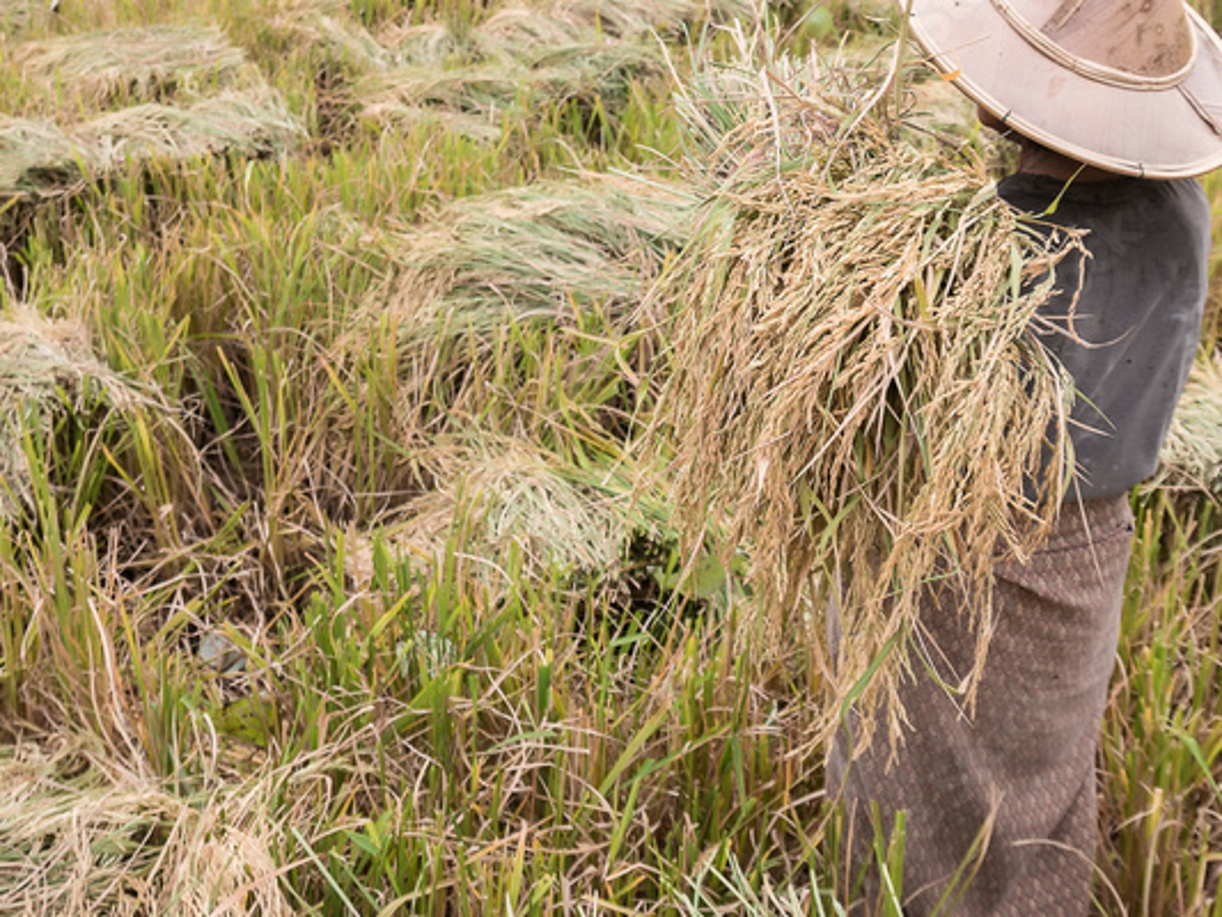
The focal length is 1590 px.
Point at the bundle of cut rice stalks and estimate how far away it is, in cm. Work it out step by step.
Position in the image: (851, 354)
Edges: (789, 58), (893, 704)
Size in the image = sqrt((893 - 789)^2 + (704 - 58)^2) = 654 px
True size ≈ 75.8 cm
Depth = focal length * true size / size in the image = 1590 * 75.8 / 654 = 184.3 cm
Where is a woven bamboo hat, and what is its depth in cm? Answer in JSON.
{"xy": [1074, 35], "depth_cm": 183.9}
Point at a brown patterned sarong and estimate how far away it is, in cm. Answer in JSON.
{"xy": [998, 771], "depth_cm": 208.2}
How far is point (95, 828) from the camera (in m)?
2.167
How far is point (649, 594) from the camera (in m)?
2.822
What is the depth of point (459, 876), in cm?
207.0
